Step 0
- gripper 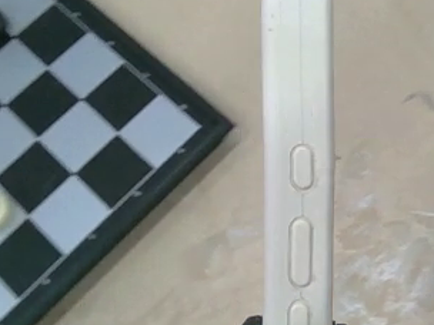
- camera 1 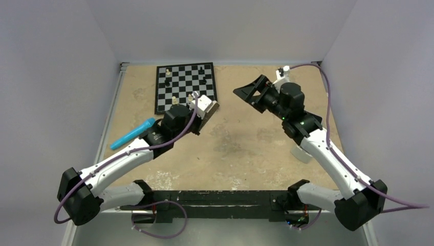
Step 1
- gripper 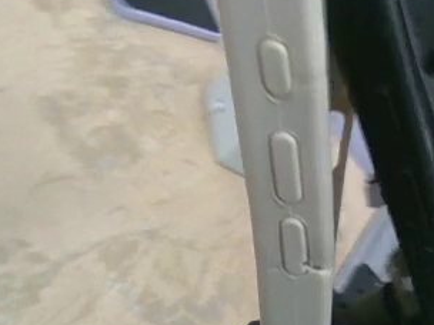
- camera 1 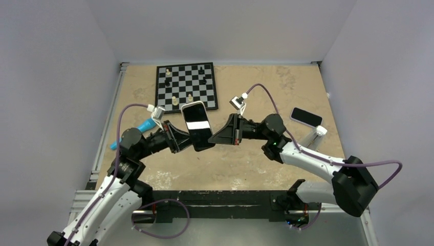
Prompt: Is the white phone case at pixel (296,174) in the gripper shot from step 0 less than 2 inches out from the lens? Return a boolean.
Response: False

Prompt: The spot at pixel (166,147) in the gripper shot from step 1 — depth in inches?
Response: 22.9

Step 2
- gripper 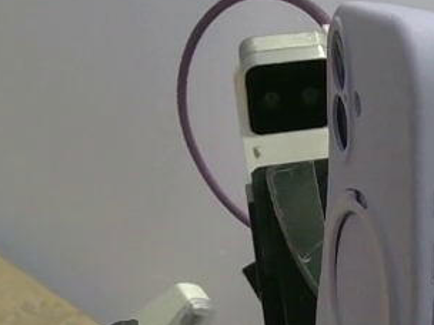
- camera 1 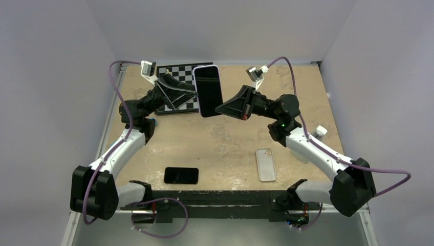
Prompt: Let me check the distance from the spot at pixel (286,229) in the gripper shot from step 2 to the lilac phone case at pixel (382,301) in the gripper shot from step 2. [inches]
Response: 4.9

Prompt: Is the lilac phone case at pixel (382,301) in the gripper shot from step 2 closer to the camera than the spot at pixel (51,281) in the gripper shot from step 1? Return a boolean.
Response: True

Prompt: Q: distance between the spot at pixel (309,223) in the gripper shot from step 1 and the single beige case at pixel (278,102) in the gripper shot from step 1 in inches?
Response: 0.8

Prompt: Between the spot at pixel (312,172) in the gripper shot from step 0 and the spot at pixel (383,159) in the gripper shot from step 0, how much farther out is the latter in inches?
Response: 10.5

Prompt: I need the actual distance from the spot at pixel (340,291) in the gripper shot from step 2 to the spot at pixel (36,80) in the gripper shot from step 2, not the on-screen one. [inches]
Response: 28.6

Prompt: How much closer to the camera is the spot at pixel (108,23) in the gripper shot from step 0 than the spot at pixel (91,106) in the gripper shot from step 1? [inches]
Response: 4.8

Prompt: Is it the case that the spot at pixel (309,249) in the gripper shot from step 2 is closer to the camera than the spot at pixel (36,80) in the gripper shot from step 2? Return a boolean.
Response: True

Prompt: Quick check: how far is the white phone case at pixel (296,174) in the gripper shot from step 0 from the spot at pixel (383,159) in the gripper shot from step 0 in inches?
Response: 11.0

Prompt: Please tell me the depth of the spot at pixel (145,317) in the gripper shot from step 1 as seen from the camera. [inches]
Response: 18.0

